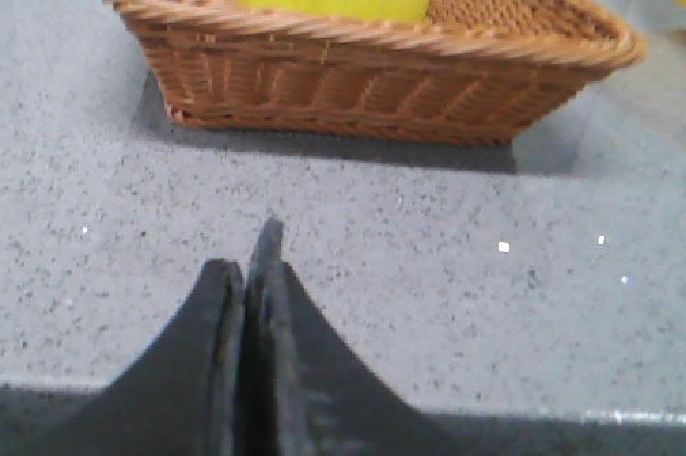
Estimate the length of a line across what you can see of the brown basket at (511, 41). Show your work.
Actual span ≈ 22.7 cm
Edge pixels: (108, 0), (639, 35)
Span in pixels = √((639 − 108)² + (35 − 0)²) = 532 px
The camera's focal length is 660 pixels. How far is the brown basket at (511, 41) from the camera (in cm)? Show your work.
Depth = focal length × actual span / span in pixels = 660 × 22.7 / 532 = 28.2 cm
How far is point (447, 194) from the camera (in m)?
0.288
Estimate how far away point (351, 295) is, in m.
0.225
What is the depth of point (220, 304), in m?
0.101
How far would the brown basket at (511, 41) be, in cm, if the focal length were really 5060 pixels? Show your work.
Depth = focal length × actual span / span in pixels = 5060 × 22.7 / 532 = 215.9 cm
